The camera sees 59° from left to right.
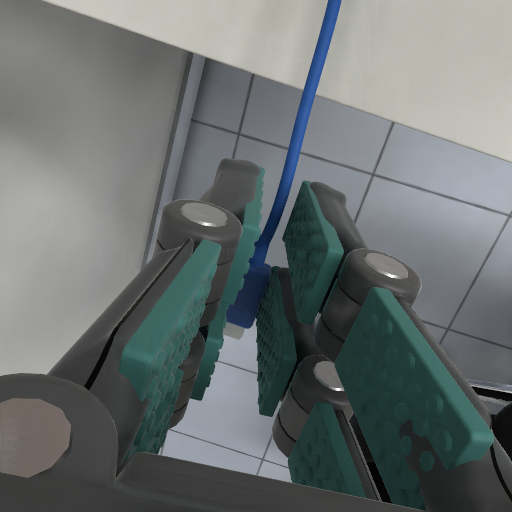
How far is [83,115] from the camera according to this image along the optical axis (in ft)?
1.634

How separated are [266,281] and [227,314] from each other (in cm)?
1.9

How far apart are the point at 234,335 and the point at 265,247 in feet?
0.118

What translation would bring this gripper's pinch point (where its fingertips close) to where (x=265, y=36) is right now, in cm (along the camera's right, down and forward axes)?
(0.2, -8.0, 2.5)

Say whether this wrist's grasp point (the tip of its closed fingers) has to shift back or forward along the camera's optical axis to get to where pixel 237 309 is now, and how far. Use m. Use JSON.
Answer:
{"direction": "forward", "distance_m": 0.021}

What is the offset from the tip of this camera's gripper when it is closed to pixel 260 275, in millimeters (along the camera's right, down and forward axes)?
(1, 1, 15)

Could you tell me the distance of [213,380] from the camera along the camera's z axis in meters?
1.181

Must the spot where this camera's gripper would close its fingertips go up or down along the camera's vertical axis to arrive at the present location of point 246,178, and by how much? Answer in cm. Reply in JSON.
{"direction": "up", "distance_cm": 2.4}

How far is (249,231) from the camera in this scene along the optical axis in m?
0.092

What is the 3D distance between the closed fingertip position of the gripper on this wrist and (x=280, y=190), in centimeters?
2.6

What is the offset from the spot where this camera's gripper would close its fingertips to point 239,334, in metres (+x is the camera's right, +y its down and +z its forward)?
(-0.007, 0.023, 0.028)

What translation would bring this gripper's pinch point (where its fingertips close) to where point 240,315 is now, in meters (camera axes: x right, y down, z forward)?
(-0.006, 0.015, 0.022)

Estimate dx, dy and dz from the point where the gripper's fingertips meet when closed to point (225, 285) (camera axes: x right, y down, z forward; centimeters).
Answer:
(-0.7, 0.1, -3.6)

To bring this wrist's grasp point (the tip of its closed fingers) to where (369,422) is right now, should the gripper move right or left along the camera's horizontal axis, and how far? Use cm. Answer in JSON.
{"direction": "right", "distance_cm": 1.8}

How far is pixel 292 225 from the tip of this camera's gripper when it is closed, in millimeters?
17

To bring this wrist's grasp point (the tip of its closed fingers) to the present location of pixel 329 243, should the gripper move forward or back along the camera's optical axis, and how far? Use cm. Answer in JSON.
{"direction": "back", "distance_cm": 3.3}

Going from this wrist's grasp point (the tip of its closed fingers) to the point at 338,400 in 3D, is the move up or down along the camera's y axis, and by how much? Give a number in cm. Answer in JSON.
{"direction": "down", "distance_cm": 2.7}

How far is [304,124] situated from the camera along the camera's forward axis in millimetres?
130

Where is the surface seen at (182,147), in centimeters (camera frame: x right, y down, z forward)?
(-15.0, -22.2, 92.7)
